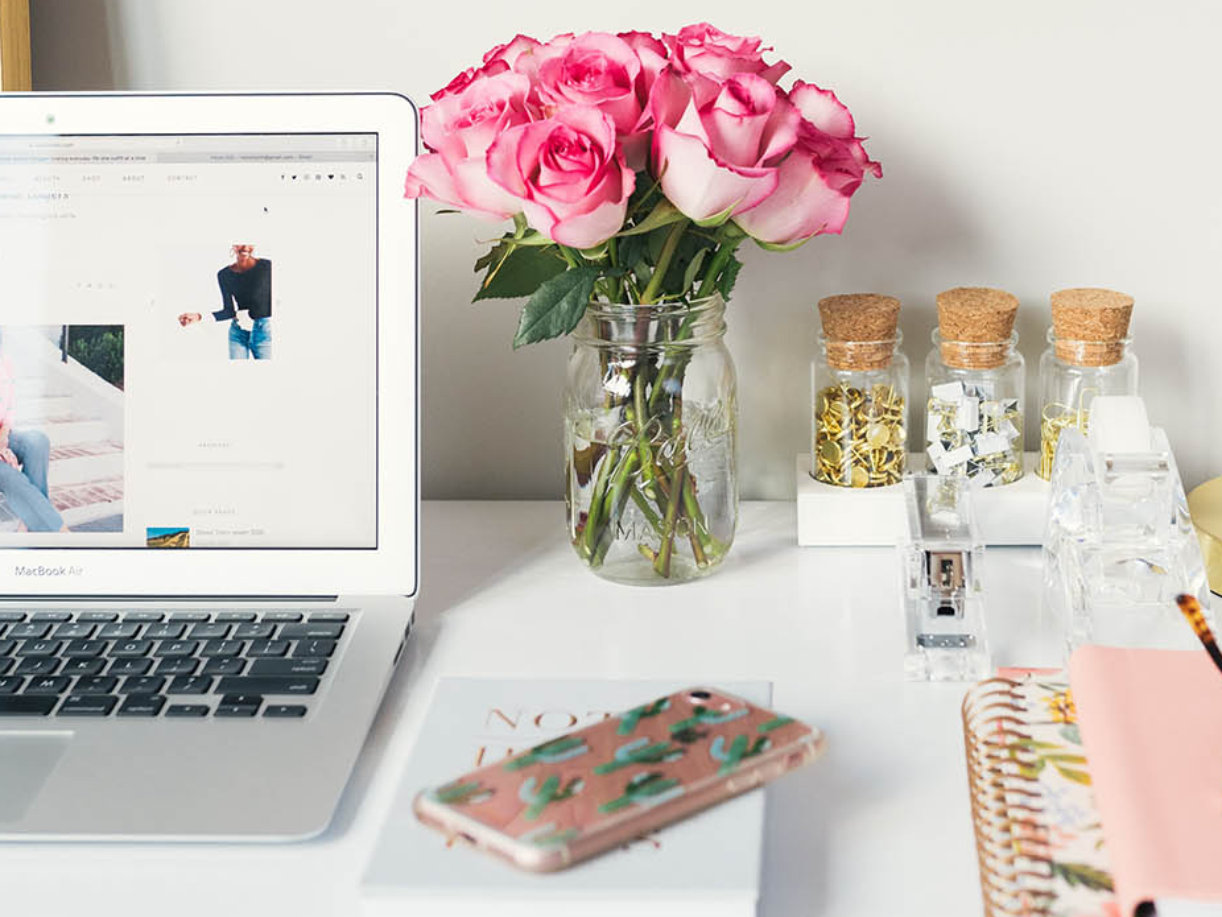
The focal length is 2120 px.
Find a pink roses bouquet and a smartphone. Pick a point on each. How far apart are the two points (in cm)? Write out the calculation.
Pink roses bouquet: at (640, 246), depth ≈ 89.7 cm
Smartphone: at (616, 776), depth ≈ 68.5 cm
Gap in the image plane ≈ 17.7 cm
Depth gap = 89.7 - 68.5 = 21.2 cm
Total distance = sqrt(gap in the image plane^2 + depth gap^2) = sqrt(17.7^2 + 21.2^2) = 27.6 cm
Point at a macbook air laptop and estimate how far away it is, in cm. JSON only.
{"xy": [17, 475], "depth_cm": 88.3}
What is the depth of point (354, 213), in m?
0.88
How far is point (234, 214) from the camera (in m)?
0.88
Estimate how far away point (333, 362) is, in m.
0.88
